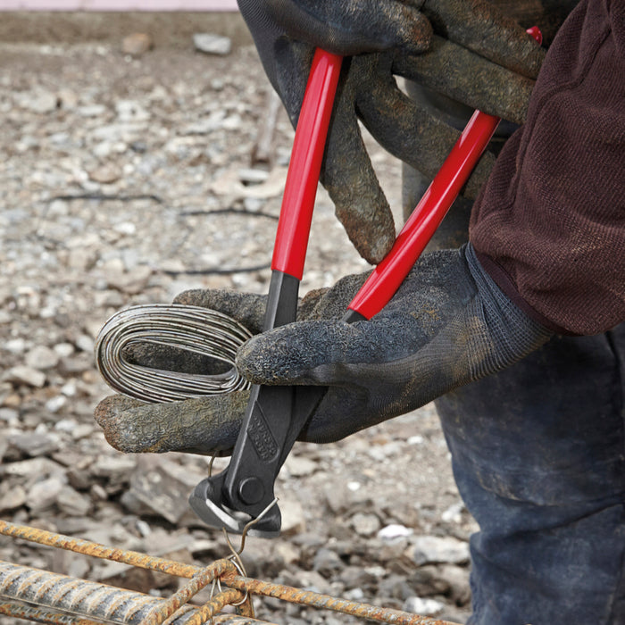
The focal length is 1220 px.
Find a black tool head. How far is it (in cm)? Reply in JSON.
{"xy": [229, 517], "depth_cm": 62.7}
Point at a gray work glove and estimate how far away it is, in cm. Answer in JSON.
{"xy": [350, 356], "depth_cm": 61.8}
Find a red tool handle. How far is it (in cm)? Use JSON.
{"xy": [427, 213], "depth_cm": 68.9}
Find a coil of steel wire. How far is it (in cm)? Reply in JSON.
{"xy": [170, 336], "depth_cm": 67.1}
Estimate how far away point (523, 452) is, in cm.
78.3
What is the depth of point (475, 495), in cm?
82.4
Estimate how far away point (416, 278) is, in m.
0.68
